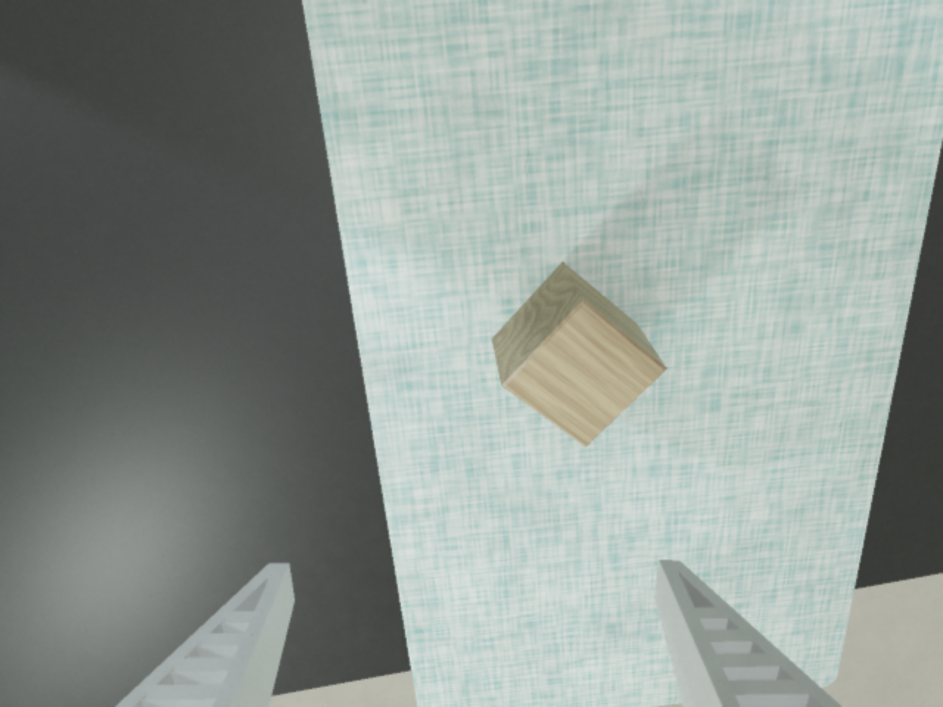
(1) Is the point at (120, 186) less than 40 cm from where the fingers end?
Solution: yes
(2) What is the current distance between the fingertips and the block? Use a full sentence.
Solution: From the fingertips, the distance to the block comes to 11.9 cm.
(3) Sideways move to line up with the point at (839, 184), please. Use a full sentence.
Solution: The sideways correction needed to align the end effector with the point at (839, 184) is 14.5 cm to the right.
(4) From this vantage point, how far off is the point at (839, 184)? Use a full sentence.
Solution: The camera sees the point at (839, 184) at a depth of 28.8 cm.
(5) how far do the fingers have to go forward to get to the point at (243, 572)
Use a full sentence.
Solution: The approach depth from the fingertips to the point at (243, 572) is about 15.0 cm.
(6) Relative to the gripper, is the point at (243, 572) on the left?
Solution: yes
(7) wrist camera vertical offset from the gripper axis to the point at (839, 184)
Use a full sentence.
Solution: The tool-frame vertical offset from the gripper line to the point at (839, 184) comes out to 5.3 cm up.
